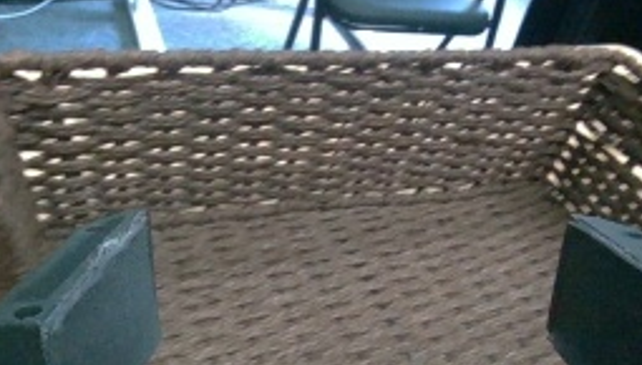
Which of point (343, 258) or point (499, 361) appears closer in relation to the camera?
point (499, 361)

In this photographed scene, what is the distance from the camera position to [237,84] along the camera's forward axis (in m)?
0.29

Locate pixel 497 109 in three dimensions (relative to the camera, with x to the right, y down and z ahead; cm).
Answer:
(11.7, -4.8, 37.3)

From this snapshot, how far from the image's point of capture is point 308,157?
344mm

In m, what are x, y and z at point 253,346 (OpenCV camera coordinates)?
(-0.036, 0.087, 0.285)

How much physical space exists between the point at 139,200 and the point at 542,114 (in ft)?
0.92

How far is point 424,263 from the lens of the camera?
0.35 meters

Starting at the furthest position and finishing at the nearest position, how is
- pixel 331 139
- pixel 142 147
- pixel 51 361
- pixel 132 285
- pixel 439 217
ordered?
1. pixel 439 217
2. pixel 331 139
3. pixel 142 147
4. pixel 132 285
5. pixel 51 361

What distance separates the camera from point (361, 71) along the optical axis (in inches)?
12.40

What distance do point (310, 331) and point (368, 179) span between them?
0.12m

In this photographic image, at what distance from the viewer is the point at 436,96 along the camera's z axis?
34.6 centimetres

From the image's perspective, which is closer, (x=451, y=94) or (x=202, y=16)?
(x=451, y=94)

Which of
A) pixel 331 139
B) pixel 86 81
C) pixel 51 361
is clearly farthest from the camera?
pixel 331 139

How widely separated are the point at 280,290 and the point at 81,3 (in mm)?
1873

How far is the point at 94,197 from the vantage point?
30.5 cm

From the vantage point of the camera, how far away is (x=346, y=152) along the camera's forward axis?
1.161 ft

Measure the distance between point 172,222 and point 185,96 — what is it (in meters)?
0.09

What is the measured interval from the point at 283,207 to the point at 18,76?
17.5 cm

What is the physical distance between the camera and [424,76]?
33.3cm

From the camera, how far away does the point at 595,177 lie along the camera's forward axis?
39.6cm

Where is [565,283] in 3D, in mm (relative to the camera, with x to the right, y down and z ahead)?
(44, 18, 98)

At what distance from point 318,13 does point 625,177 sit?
0.89m
